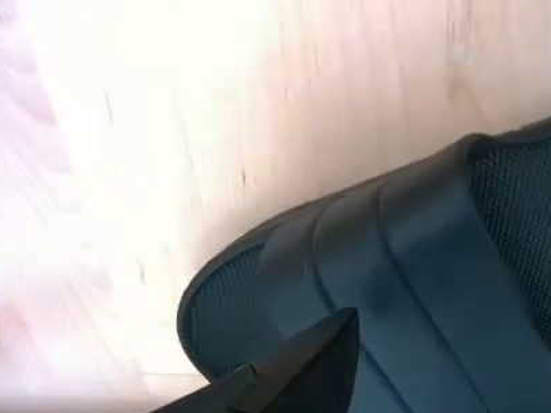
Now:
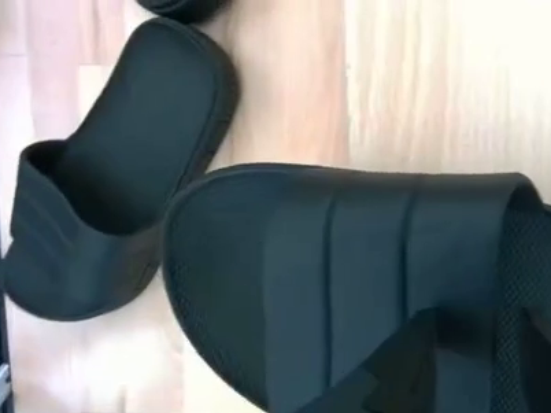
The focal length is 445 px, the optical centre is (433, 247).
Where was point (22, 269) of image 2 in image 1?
out of view
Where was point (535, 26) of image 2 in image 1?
out of view
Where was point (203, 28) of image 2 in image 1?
out of view
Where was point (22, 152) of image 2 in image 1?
out of view
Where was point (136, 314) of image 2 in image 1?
out of view
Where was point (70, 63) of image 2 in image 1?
out of view
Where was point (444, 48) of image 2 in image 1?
out of view
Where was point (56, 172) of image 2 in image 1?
out of view
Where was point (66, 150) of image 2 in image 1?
out of view
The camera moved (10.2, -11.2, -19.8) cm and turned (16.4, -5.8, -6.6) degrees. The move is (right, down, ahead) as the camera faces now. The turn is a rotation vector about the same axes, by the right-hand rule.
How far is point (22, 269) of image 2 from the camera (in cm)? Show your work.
Same point in image 1: out of view, so can't triangulate
Depth by eye: about 34.2 cm
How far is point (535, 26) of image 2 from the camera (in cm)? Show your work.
Same point in image 1: out of view, so can't triangulate
Depth by eye: about 29.0 cm
